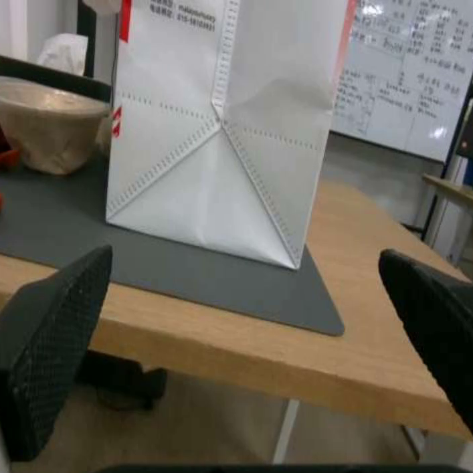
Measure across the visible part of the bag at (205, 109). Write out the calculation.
Actual span ≈ 18.9 cm
Opposite edges: (116, 91), (327, 135)
Span in pixels = √((327 - 116)² + (135 - 91)²) = 216 px
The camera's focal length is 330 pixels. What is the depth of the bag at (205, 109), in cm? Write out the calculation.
Depth = focal length · actual span / span in pixels = 330 · 18.9 / 216 = 28.9 cm
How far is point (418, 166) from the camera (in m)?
2.928
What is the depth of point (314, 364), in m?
0.196
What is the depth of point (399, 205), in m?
3.035
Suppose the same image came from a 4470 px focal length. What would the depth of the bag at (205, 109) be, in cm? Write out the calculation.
Depth = focal length · actual span / span in pixels = 4470 · 18.9 / 216 = 391.1 cm
